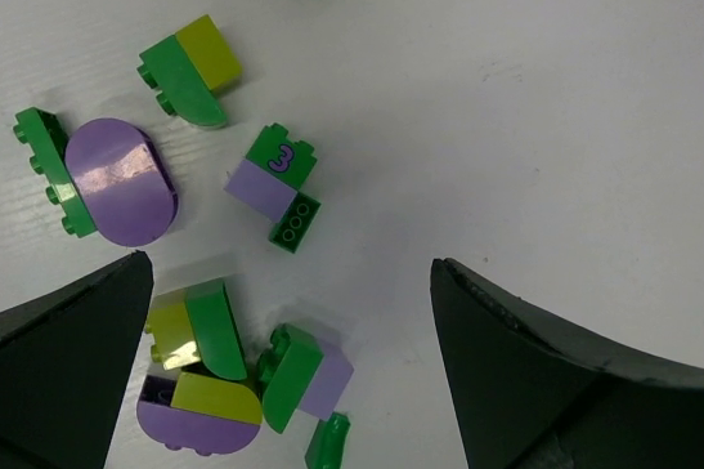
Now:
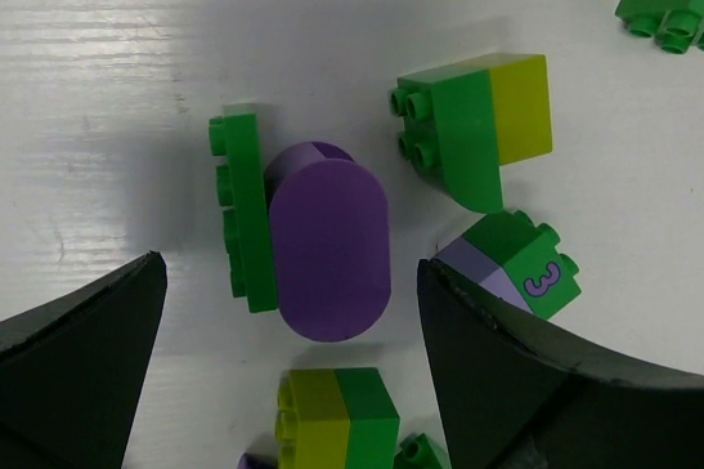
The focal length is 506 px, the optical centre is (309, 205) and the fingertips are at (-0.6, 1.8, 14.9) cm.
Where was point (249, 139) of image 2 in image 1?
[37, 125]
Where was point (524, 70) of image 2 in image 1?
[198, 27]
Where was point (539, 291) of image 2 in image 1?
[283, 167]
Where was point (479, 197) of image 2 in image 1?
[204, 115]
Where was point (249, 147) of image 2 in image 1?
[39, 130]
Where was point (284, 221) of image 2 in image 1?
[78, 170]
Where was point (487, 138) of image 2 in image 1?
[192, 76]
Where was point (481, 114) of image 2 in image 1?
[181, 62]
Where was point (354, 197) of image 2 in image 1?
[117, 138]
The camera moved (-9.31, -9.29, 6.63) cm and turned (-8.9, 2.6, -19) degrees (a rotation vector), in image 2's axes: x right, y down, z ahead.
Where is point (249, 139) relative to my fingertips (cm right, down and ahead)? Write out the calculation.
In image 1: (37, 125)
Lens distortion: small
With the camera's turn undone = (37, 125) rotated by (8.9, -2.6, 19) degrees = (50, -57)
Parallax in x = 50 - 249 = -199 px
Pixels from centre = 50 - 309 = -259 px
Depth = (focal length * move right - pixels from centre * move ahead) / parallax = (506 * (-9.31) - (-259) * 6.63) / (-199) = (-4710.86 - (-1717.17)) / (-199) = -2993.69 / (-199) = 15.0 cm
Right of the camera = (x - centre x) * depth / focal length = (249 - 309) * 15.0 / 506 = -1.8 cm
Down from the camera = (y - centre y) * depth / focal length = (139 - 205) * 15.0 / 506 = -2.0 cm
From the fingertips = (right, down, depth) - fingertips = (-1.8, -2.0, 15.0) - (-0.6, 1.8, 14.9) = (-1.2, -3.8, 0.1) cm
If I closed now, would that point be between the fingertips? no
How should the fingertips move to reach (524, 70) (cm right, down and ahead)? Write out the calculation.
In image 1: (198, 27)
Lens distortion: small
With the camera's turn undone = (198, 27) rotated by (8.9, -2.6, 19) degrees = (248, -102)
Parallax in x = 248 - 524 = -276 px
Pixels from centre = 248 - 309 = -61 px
Depth = (focal length * move right - pixels from centre * move ahead) / parallax = (506 * (-9.31) - (-61) * 6.63) / (-276) = (-4710.86 - (-404.43)) / (-276) = -4306.43 / (-276) = 15.6 cm
Right of the camera = (x - centre x) * depth / focal length = (524 - 309) * 15.6 / 506 = 6.6 cm
Down from the camera = (y - centre y) * depth / focal length = (70 - 205) * 15.6 / 506 = -4.2 cm
From the fingertips = (right, down, depth) - fingertips = (6.6, -4.2, 15.6) - (-0.6, 1.8, 14.9) = (7.2, -6.0, 0.7) cm
If I closed now, would that point be between the fingertips? no
